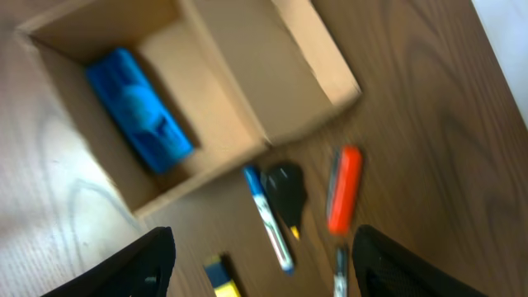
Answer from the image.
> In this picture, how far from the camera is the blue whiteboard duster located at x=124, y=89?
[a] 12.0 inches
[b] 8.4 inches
[a] 12.0 inches
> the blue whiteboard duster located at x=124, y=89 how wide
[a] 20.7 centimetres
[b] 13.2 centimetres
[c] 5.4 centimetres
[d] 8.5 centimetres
[c] 5.4 centimetres
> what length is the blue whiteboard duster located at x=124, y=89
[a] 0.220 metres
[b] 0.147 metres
[b] 0.147 metres
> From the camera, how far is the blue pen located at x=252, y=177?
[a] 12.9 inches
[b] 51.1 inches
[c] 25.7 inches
[a] 12.9 inches
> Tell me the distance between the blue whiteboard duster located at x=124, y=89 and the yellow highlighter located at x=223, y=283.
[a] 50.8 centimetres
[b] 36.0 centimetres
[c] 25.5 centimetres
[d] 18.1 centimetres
[c] 25.5 centimetres
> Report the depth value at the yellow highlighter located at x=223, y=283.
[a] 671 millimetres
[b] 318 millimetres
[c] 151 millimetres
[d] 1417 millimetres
[b] 318 millimetres
